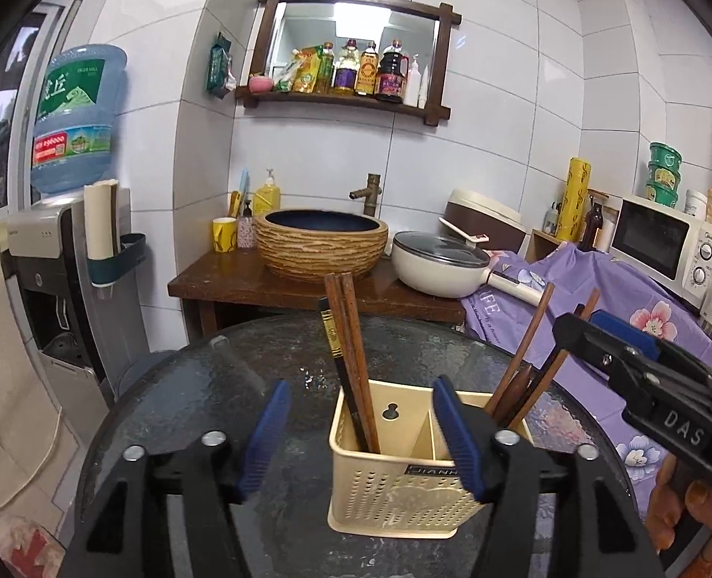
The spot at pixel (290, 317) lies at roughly 598 mm from the camera.
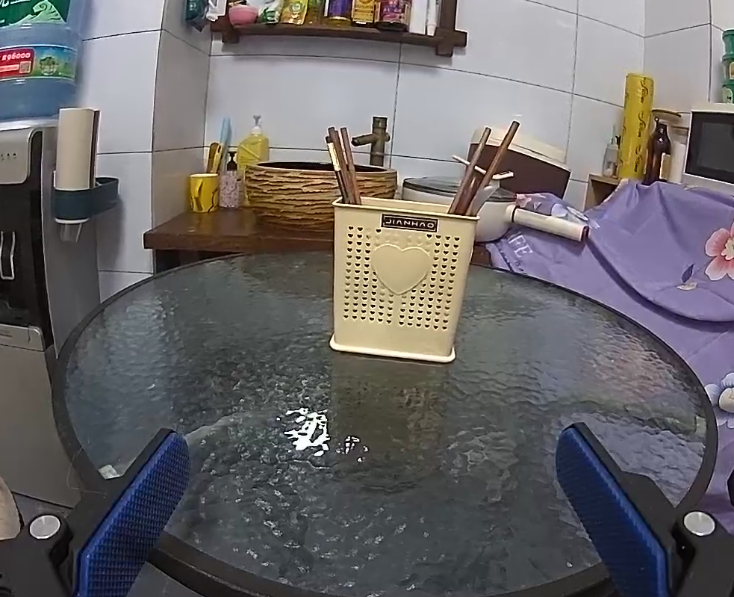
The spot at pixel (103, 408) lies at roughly 339 mm from the camera.
